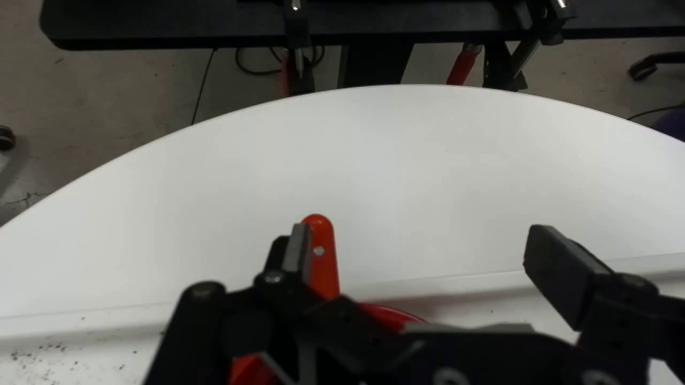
(1) Distance of the surface at [510, 265] from the lens (mm)? Number only.
Solution: 282
(2) which is nearer, the surface at [632, 72] or the surface at [667, 169]
Solution: surface at [667, 169]
(3) Depth reading at the surface at [499, 236] (mm)? Number only.
Solution: 289
(4) Say the depth of the surface at [150, 167]. Give it in mm. Number only.
Solution: 289
(5) Is the surface at [233, 60] out past 2000 millimeters from the camera?
Solution: No.
(6) Is the separation between the surface at [54, 280] and the camera under 100 millimeters?
Solution: No.
(7) Distance between the surface at [499, 236] and the surface at [54, 280] please
Give it in mm. Number only.
Solution: 307
(8) Please estimate how far the surface at [150, 167] lies from the surface at [233, 60]. Give it in mm. Number only.
Solution: 1031
